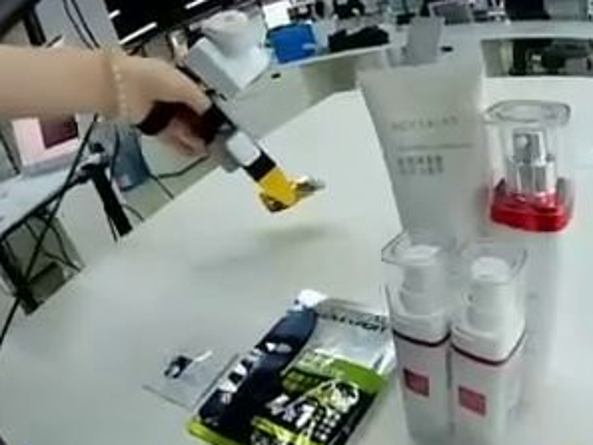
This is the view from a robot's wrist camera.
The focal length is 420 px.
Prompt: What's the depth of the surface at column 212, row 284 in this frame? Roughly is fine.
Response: 17 in

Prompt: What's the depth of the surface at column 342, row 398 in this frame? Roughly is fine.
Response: 10 in

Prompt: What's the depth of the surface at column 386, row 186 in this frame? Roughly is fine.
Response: 21 in

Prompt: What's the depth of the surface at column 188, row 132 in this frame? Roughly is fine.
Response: 16 in

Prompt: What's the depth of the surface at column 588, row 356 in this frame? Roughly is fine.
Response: 9 in

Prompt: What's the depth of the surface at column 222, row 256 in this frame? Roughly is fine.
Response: 19 in

